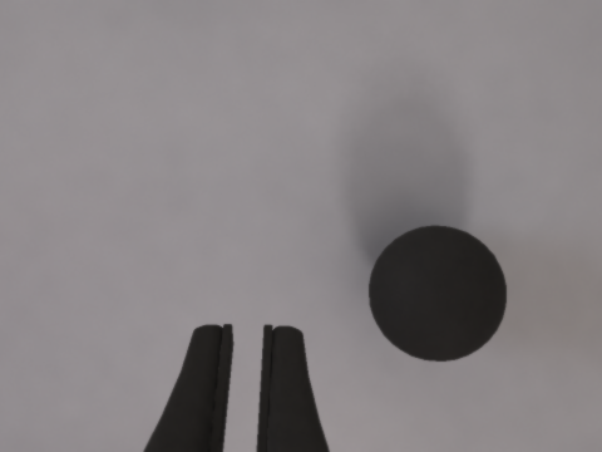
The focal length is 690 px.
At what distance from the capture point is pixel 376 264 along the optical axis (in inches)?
8.56

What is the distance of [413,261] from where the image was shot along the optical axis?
205mm

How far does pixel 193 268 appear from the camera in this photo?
0.229m

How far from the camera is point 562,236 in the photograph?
24.4cm

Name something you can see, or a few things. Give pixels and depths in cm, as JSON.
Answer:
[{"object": "ball", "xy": [438, 293], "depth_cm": 19.9}]

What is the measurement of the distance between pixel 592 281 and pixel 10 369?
0.207 metres

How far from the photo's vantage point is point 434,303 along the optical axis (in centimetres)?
19.9

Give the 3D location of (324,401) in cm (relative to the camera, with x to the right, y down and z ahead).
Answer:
(0.8, 6.4, 25.2)

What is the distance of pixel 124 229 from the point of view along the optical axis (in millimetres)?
222

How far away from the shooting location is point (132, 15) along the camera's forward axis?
0.662ft

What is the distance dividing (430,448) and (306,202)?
0.365 ft

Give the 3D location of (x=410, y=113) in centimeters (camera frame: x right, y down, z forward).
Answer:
(3.5, -3.6, 22.3)

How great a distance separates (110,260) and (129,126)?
45 mm

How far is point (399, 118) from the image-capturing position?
0.731ft

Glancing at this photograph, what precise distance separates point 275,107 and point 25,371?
122 millimetres
